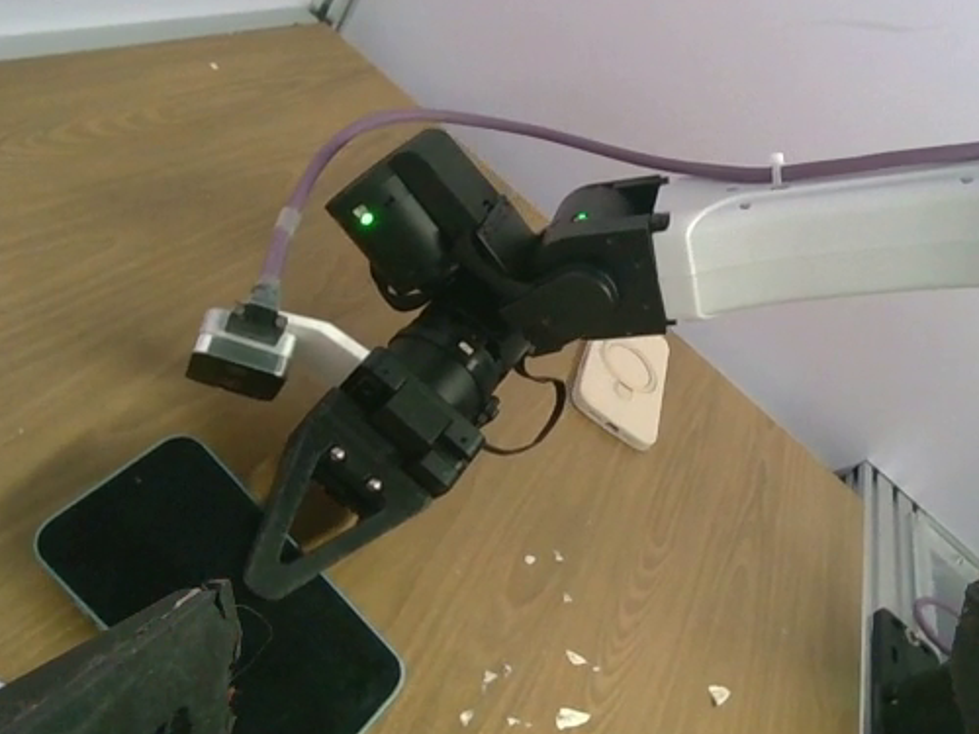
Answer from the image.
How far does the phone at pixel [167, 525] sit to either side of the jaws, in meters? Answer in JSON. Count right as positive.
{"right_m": -0.174}
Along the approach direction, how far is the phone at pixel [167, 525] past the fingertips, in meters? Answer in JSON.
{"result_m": 0.183}
